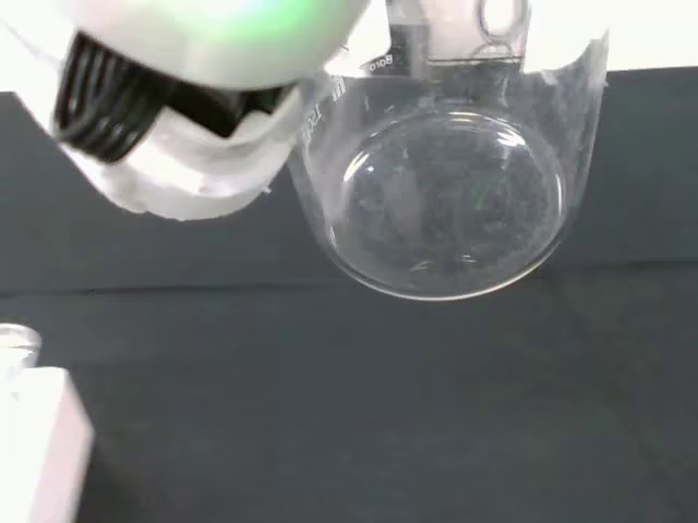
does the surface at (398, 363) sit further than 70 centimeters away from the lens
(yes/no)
no
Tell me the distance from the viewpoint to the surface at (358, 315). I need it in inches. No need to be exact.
17
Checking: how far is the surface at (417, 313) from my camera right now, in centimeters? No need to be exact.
43
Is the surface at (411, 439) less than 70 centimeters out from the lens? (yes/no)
yes
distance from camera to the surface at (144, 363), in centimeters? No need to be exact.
39
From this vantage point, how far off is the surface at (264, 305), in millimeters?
431
